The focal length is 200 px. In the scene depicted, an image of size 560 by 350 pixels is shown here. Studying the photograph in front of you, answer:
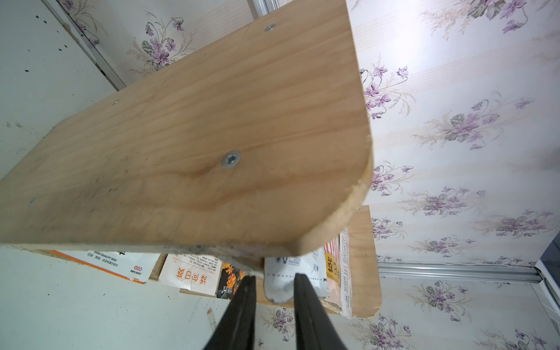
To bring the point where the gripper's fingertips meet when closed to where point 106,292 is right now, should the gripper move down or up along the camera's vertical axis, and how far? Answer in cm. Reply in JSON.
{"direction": "down", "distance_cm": 16.6}

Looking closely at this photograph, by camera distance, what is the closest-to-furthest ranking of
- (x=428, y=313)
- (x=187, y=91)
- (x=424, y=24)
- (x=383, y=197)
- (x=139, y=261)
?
1. (x=187, y=91)
2. (x=139, y=261)
3. (x=424, y=24)
4. (x=383, y=197)
5. (x=428, y=313)

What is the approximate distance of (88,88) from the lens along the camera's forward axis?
0.389 m

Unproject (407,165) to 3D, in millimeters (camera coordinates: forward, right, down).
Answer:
(495, 329, -18)

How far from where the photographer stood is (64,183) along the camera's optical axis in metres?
0.165

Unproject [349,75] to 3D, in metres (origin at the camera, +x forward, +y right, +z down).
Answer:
(0.089, 0.033, -0.041)

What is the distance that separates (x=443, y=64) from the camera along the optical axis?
1.133 ft

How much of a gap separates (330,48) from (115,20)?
0.487m

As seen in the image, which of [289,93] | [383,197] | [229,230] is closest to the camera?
[229,230]

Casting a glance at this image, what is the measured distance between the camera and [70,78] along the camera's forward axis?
366mm

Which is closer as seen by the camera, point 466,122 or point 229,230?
point 229,230

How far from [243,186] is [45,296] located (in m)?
0.454

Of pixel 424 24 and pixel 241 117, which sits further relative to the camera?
pixel 424 24

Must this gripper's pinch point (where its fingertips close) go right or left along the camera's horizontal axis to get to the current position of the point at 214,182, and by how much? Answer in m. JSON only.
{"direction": "left", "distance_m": 0.027}

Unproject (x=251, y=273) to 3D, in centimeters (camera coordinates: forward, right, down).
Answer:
(9.6, -1.2, 4.6)

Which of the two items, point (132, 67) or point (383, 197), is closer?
point (132, 67)

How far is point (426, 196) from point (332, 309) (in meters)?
0.485

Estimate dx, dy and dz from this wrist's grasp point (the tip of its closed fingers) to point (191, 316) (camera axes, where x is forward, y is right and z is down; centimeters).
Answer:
(44.6, -23.4, 32.0)

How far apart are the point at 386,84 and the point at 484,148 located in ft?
0.882

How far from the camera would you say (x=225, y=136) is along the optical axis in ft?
0.335

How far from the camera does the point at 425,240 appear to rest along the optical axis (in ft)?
2.169

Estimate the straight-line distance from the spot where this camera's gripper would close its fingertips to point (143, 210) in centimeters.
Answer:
7.4

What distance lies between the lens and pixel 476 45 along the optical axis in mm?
319

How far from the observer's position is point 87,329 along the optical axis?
34.7 centimetres

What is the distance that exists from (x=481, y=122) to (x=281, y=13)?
18.49 inches

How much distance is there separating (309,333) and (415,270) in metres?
0.905

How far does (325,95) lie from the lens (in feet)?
0.289
